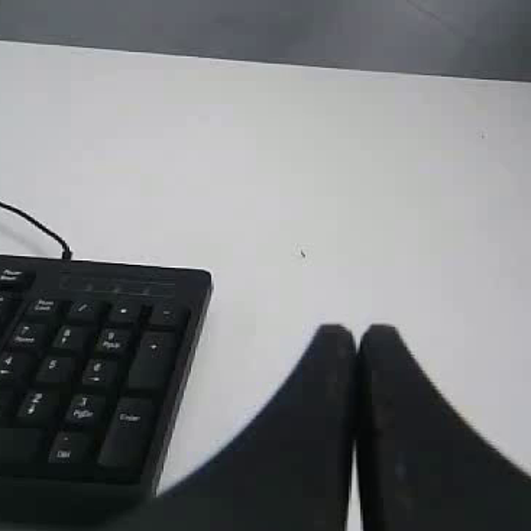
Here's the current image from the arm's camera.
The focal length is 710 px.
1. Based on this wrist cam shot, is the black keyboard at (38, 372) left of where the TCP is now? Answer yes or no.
Yes.
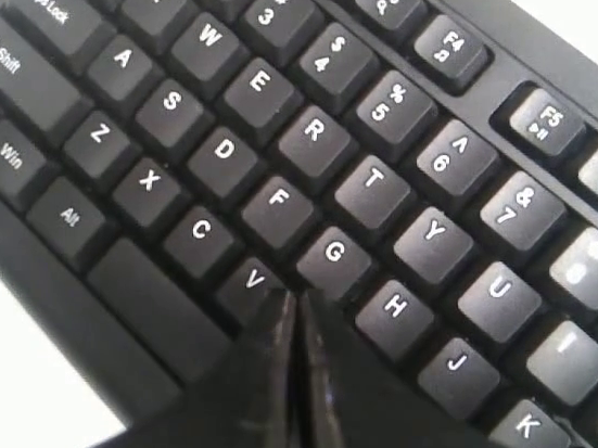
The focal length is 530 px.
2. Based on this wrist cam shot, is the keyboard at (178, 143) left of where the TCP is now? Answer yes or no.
Yes.
